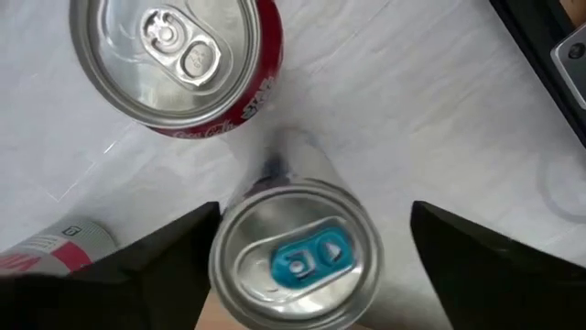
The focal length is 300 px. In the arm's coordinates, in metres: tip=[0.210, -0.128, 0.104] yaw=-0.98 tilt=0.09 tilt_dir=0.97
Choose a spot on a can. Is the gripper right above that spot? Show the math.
Can: at (179, 58)
Spot straight below the gripper: (320, 216)
Error right in the picture ≈ -0.042 m
Error up in the picture ≈ 0.054 m
Picture right, in the arm's axes = (cos(yaw), sin(yaw)) = (cos(-0.98), sin(-0.98)) = (0.557, -0.830)
Picture up, in the arm's axes = (-sin(yaw), cos(yaw)) = (0.830, 0.557)
Move = error right * picture right + error up * picture up = -0.042 * (0.557, -0.830) + 0.054 * (0.830, 0.557) = (0.021, 0.065) m
New position = tip + move = (0.210, -0.128) + (0.021, 0.065) = (0.231, -0.063) m
Distance to move = sqrt(0.021^2 + 0.065^2) = 0.068 m
Lined up (within 0.02 m)? 0.068 >= 0.02, so no
